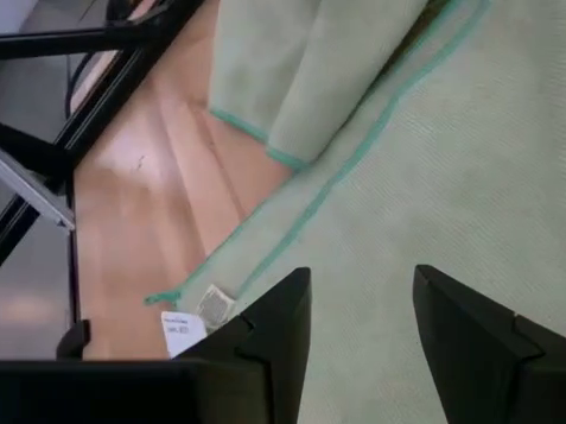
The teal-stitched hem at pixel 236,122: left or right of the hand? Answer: left
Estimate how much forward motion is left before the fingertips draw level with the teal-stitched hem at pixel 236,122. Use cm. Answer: 22.0
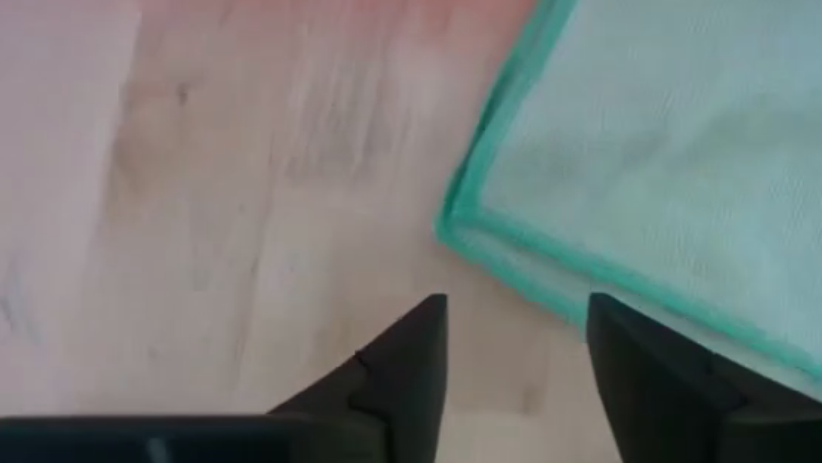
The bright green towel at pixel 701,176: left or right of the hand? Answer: right
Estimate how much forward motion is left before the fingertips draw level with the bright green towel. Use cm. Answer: 7.1
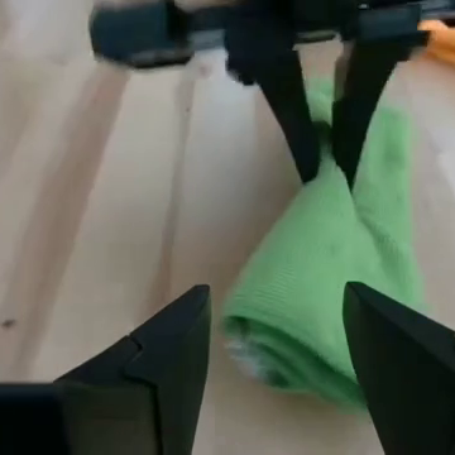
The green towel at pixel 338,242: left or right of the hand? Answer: right
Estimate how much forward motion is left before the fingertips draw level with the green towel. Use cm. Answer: 5.3
